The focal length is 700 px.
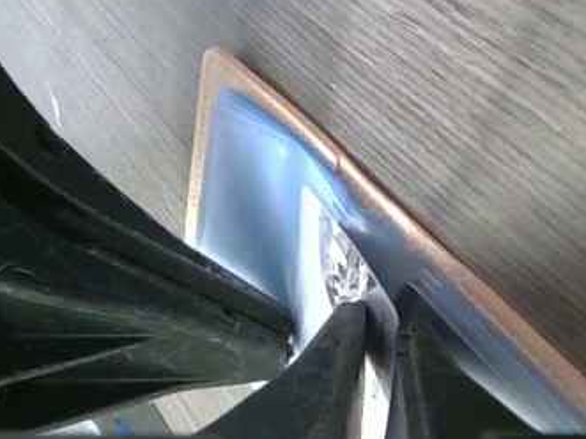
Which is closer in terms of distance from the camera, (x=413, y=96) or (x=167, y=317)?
(x=413, y=96)

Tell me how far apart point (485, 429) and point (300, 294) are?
4.19 inches

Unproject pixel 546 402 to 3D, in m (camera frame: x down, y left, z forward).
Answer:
(0.035, -0.049, 0.127)

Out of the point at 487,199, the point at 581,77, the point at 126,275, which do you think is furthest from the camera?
the point at 126,275

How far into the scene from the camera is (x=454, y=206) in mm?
138

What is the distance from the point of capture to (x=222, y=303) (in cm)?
18.0

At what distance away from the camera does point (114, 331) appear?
0.17 meters

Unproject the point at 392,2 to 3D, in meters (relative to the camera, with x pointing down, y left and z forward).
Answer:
(-0.043, -0.020, 0.139)

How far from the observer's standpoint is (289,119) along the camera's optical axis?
17.6cm

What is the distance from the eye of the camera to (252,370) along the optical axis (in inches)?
7.32

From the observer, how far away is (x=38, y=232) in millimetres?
150

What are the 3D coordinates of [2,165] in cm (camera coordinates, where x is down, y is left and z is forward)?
(-1.1, 5.9, 15.3)

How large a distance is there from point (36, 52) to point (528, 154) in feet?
0.97

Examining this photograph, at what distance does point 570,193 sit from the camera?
0.371 ft

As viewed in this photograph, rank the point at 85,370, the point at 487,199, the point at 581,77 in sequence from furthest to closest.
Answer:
the point at 85,370 → the point at 487,199 → the point at 581,77

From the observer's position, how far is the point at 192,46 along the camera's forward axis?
217 mm

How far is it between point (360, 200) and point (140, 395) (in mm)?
78

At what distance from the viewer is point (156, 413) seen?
13.72 inches

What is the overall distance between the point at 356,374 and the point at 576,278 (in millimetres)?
42

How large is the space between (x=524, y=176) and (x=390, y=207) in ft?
0.13

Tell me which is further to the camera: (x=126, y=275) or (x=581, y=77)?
(x=126, y=275)

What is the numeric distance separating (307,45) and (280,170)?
3.3 centimetres

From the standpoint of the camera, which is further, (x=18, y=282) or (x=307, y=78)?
(x=307, y=78)
